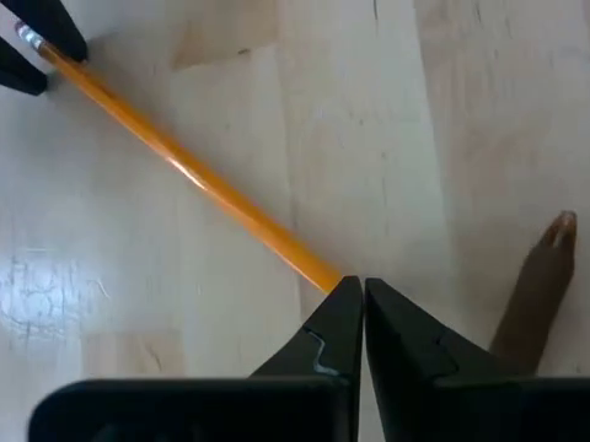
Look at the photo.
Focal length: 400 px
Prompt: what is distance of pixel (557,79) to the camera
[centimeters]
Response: It's about 10.4 centimeters away.

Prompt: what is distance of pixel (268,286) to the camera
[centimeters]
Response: It's about 12.7 centimeters away.

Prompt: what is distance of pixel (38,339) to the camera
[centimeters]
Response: It's about 15.8 centimeters away.

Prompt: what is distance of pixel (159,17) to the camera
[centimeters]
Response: It's about 15.6 centimeters away.

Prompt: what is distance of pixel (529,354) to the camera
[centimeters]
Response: It's about 9.7 centimeters away.

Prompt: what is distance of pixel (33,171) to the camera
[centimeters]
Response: It's about 16.9 centimeters away.

